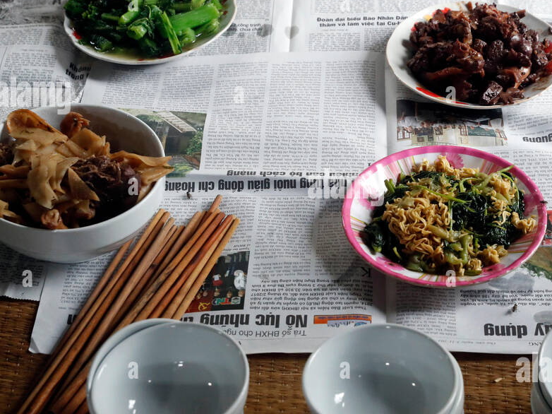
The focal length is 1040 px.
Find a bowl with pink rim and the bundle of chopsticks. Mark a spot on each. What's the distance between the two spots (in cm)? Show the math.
Bowl with pink rim: pixel (458, 158), depth ~ 88.4 cm
Bundle of chopsticks: pixel (123, 304), depth ~ 78.8 cm
Offset across the image ~ 28.7 cm
Depth offset = 88.4 - 78.8 = 9.6 cm
Distance = sqrt(offset across the image**2 + depth offset**2) = sqrt(28.7**2 + 9.6**2) = 30.3 cm
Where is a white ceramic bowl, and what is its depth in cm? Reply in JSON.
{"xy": [79, 236], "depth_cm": 77.3}
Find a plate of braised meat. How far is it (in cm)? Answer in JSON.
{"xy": [476, 54], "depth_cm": 94.8}
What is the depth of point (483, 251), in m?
0.810
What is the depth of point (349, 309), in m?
0.805
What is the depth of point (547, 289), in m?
0.809
